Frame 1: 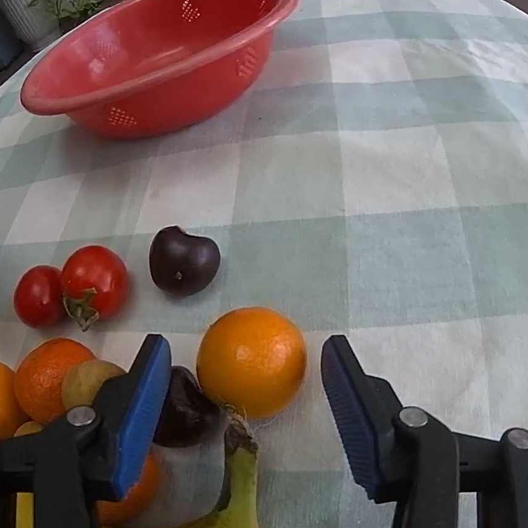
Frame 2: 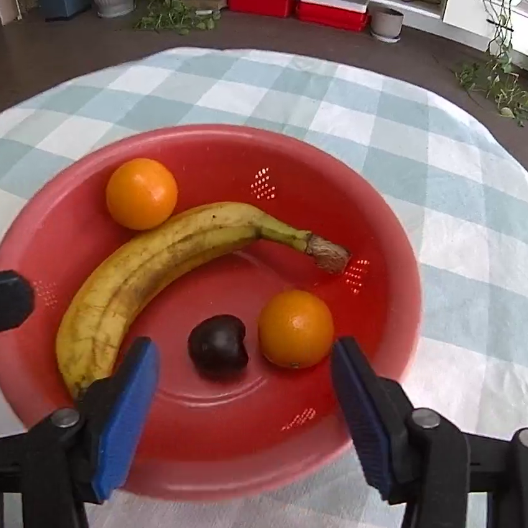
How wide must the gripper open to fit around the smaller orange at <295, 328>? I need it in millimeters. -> Roughly 36 millimetres
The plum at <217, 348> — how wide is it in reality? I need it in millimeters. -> Roughly 27 millimetres
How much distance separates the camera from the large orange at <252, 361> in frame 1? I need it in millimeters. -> Roughly 113 millimetres
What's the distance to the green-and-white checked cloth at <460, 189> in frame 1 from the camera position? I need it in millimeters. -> Roughly 156 millimetres
